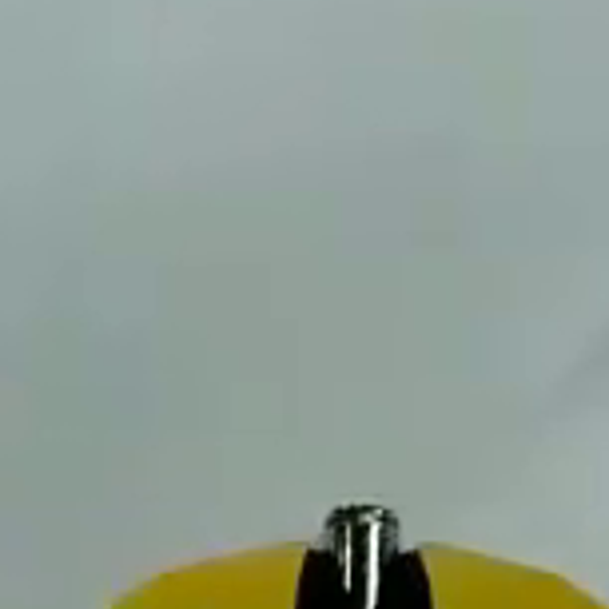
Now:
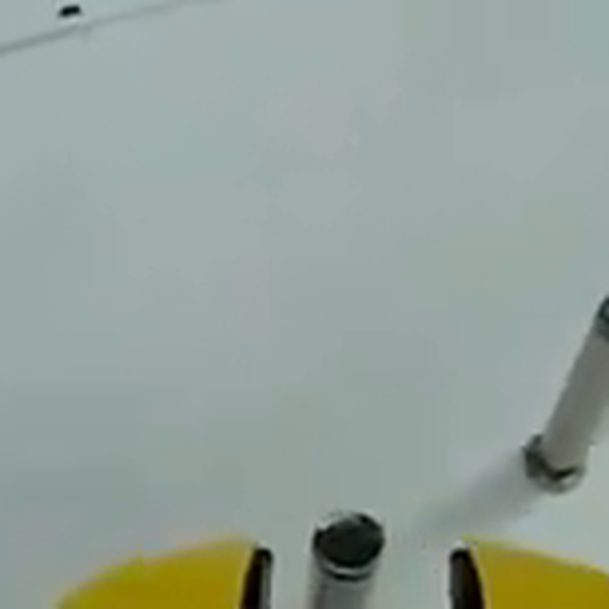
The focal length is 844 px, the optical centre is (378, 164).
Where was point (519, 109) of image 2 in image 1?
out of view
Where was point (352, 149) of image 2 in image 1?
out of view
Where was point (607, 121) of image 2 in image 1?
out of view
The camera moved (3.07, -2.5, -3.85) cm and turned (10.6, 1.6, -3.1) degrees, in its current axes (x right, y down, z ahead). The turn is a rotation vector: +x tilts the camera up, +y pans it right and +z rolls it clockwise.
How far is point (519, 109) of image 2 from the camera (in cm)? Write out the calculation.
Same point in image 1: out of view, so can't triangulate
Depth by eye ≈ 34.0 cm
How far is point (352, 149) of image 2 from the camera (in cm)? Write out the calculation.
Same point in image 1: out of view, so can't triangulate
Depth by eye ≈ 30.8 cm
